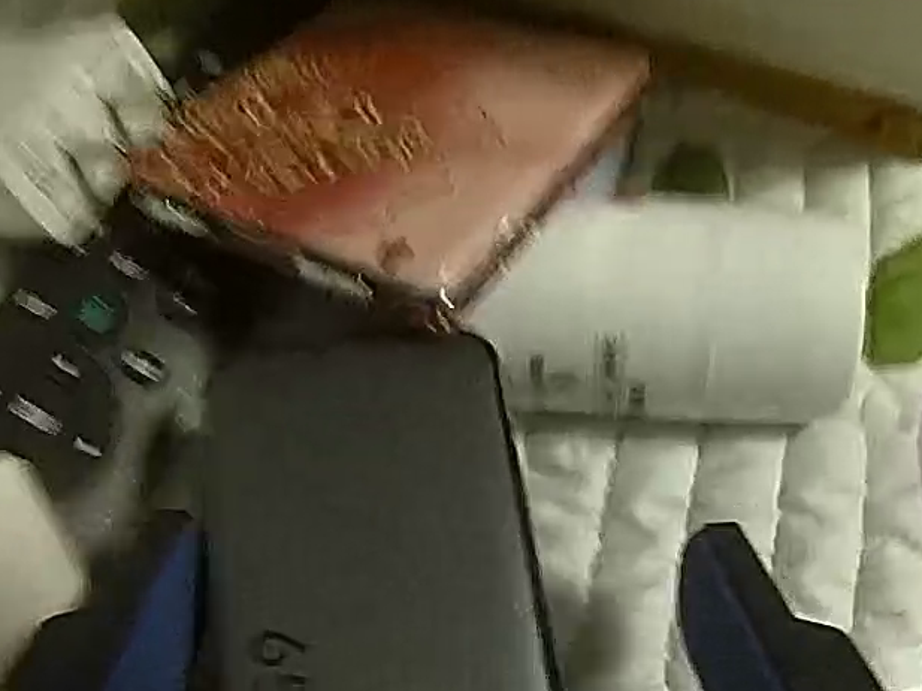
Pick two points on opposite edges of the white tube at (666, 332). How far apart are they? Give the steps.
Actual span ~ 3.5 cm
Opposite edges: (662, 425), (672, 198)
Apparent span = sqrt((672 - 662)**2 + (425 - 198)**2) = 227 px
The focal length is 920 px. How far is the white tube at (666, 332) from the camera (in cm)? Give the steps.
Distance = focal length * actual span / apparent span = 920 * 3.5 / 227 = 14.2 cm
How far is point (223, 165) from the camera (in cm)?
14.3
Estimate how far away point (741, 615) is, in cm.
9.2
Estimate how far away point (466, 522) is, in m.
0.109
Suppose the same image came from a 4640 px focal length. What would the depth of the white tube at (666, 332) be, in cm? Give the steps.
Distance = focal length * actual span / apparent span = 4640 * 3.5 / 227 = 71.5 cm
